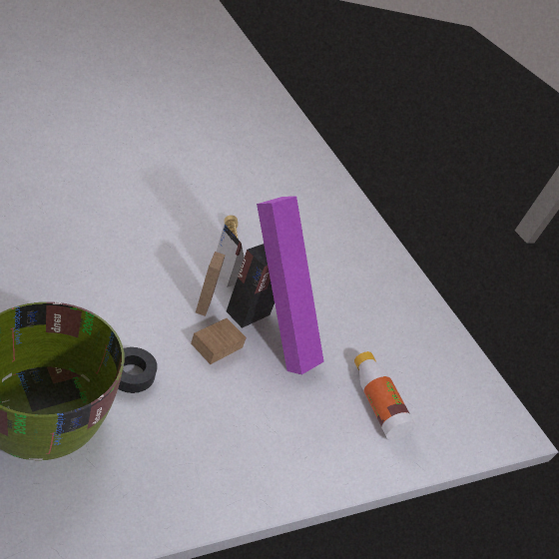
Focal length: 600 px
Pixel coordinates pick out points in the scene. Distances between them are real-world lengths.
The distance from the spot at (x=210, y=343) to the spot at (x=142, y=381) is 11 centimeters.
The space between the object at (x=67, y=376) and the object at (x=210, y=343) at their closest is 14 centimeters.
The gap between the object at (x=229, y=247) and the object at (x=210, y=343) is 9 centimeters.
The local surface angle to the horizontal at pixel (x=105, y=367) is 81 degrees.
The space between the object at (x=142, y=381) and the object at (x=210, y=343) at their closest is 7 centimeters.
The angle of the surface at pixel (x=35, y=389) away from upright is 90 degrees.
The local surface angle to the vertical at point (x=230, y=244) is 0 degrees.
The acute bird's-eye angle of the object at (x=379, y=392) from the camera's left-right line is 71 degrees.
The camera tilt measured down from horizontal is 39 degrees.
